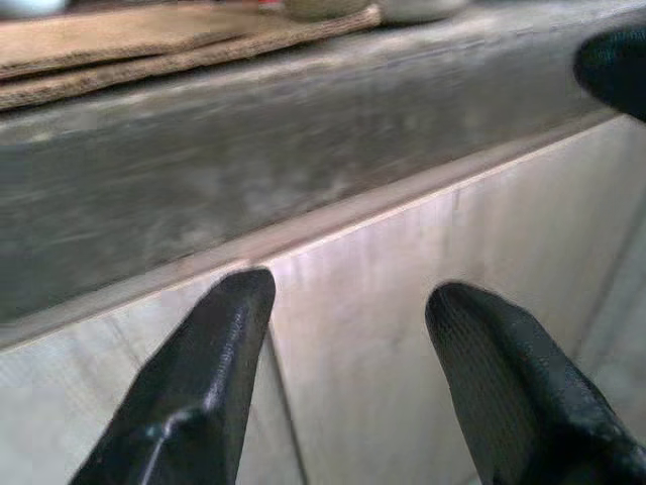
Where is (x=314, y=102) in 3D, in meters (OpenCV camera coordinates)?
(-0.005, -0.066, 0.196)

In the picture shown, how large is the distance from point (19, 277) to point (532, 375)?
0.190 meters

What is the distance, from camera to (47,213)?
16.2 cm

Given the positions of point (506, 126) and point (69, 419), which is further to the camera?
point (506, 126)

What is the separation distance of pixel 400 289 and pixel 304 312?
3.22 inches

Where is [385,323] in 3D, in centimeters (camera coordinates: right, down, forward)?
(4.7, 6.4, 32.4)

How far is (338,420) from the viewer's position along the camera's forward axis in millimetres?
368

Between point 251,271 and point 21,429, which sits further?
point 21,429

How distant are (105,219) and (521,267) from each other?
0.361m

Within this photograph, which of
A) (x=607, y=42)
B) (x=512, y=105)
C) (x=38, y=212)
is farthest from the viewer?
(x=512, y=105)

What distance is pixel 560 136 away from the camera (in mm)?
322

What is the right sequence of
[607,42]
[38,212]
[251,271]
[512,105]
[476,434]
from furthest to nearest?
1. [512,105]
2. [38,212]
3. [607,42]
4. [251,271]
5. [476,434]

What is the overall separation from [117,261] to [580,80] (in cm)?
20.4

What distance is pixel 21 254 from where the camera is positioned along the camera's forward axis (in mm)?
165

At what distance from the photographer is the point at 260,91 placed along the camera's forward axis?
18.3 centimetres

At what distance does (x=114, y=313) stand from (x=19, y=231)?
5.9 cm

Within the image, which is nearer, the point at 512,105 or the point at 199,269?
the point at 199,269

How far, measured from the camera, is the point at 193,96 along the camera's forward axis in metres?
0.174

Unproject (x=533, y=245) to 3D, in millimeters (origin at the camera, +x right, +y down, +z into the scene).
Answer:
(196, 3, 385)

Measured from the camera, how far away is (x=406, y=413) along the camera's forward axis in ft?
1.431

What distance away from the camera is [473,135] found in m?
0.267

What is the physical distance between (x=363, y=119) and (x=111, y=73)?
0.119 metres

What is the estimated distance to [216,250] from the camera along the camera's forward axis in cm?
21.1
